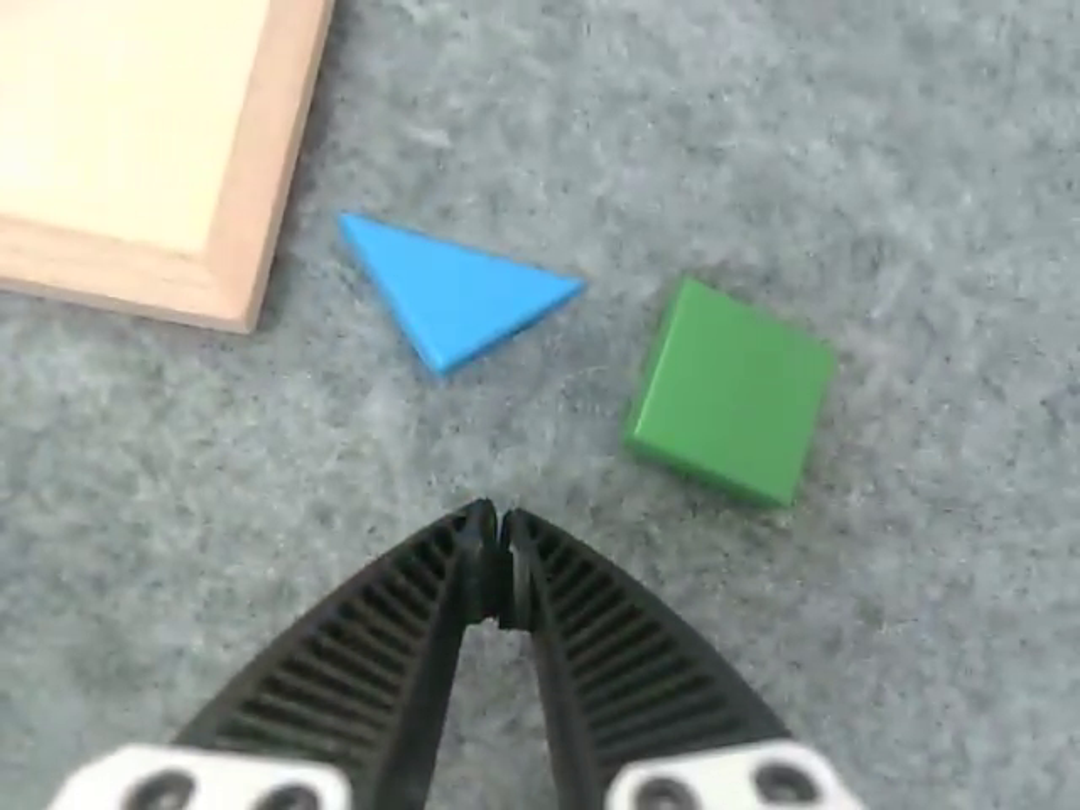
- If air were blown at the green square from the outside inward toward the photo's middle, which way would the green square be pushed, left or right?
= left
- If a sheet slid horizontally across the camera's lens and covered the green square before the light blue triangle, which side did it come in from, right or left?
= right
